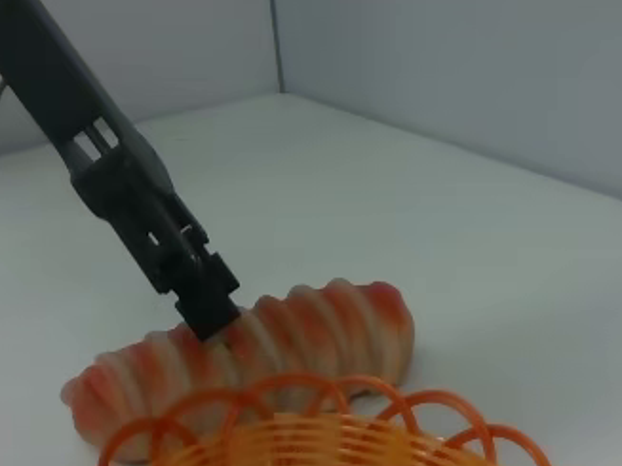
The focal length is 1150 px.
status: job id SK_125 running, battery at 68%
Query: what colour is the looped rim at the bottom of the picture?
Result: it's orange.
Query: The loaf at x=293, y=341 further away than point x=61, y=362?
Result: no
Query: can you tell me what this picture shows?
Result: a black gripper reaches down to a ridged, bread-like item on a white surface, with an orange basket rim in front.
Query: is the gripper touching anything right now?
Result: it looks like the black gripper is touching the top of a ridged, reddish and cream bread-like item.
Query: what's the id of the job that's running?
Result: the job id is SK_125.
